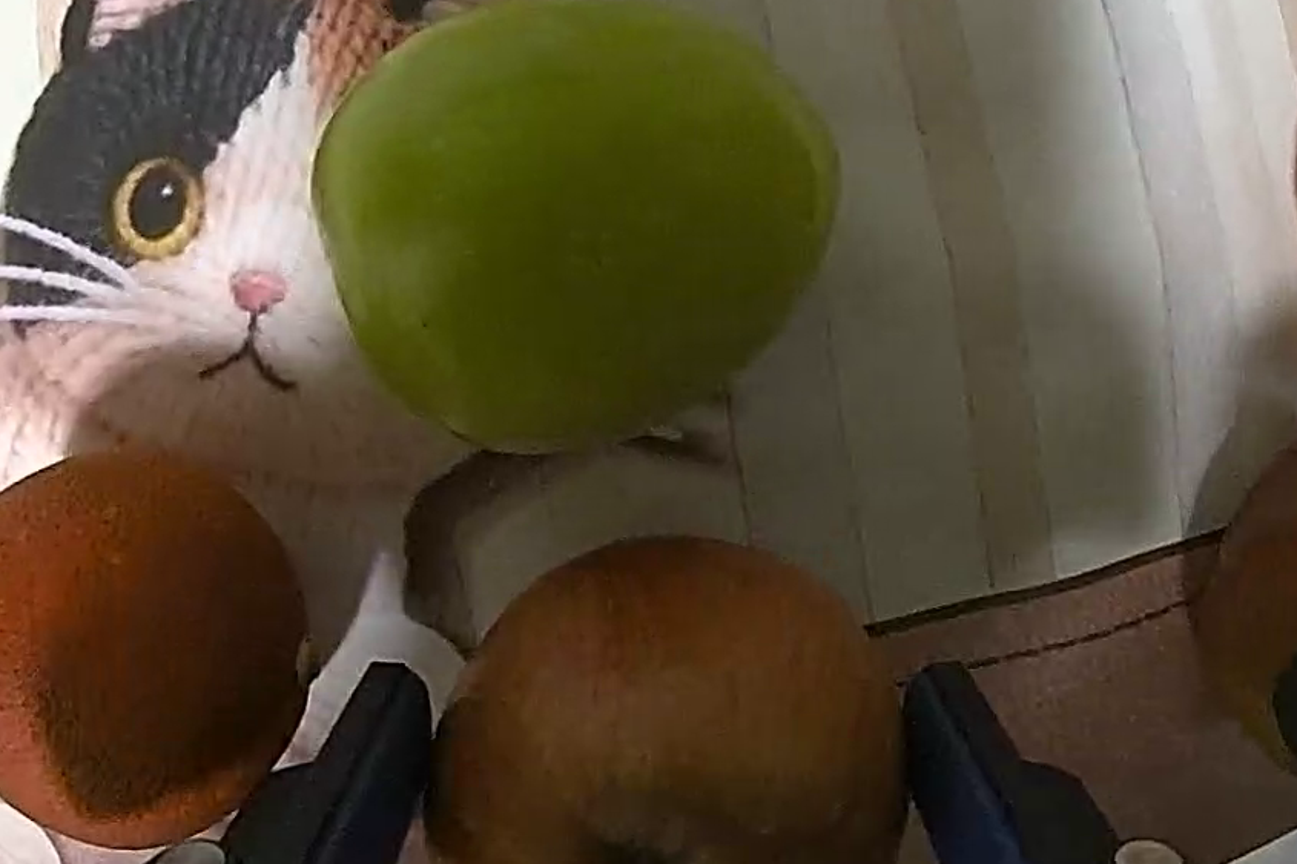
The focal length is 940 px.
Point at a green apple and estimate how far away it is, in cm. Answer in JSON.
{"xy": [576, 217], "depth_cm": 8.9}
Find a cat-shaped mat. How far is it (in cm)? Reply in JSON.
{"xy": [143, 154], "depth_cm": 12.9}
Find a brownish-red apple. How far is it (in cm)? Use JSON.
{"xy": [666, 786], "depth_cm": 8.6}
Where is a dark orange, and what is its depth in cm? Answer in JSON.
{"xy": [114, 645], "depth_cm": 9.2}
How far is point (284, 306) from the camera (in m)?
0.133
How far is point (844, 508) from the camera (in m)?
0.143
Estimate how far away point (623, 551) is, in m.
0.112
